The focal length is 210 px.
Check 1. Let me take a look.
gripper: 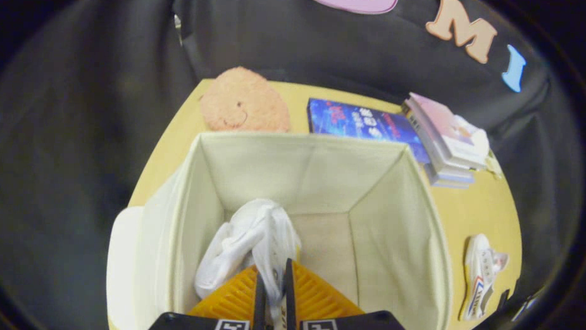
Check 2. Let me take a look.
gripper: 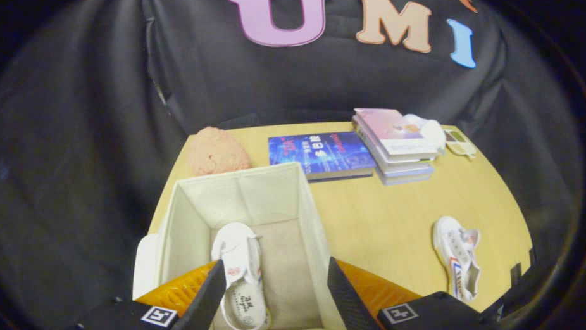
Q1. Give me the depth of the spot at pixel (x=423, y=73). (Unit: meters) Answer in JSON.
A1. {"estimate_m": 0.665}

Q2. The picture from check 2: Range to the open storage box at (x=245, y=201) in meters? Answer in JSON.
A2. {"estimate_m": 0.341}

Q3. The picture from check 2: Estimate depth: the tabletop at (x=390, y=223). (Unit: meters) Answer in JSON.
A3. {"estimate_m": 0.410}

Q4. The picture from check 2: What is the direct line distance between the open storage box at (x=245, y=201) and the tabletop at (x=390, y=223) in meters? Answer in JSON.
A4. {"estimate_m": 0.316}

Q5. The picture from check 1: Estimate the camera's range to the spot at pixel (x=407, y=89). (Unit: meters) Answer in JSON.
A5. {"estimate_m": 0.643}

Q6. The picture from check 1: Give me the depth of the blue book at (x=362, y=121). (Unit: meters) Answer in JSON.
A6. {"estimate_m": 0.423}

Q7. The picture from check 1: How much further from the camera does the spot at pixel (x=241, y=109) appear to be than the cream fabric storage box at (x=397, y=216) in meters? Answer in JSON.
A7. {"estimate_m": 0.129}

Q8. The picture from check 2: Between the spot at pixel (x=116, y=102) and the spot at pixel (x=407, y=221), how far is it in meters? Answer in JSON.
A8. {"estimate_m": 0.945}

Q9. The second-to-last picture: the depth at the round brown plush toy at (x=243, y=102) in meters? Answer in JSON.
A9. {"estimate_m": 0.319}

